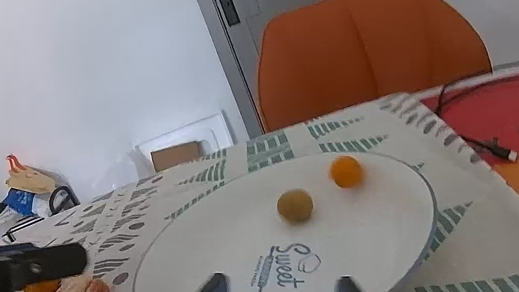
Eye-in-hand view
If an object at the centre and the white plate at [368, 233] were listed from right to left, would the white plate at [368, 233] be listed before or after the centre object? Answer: before
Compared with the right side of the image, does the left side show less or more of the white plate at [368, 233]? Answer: less
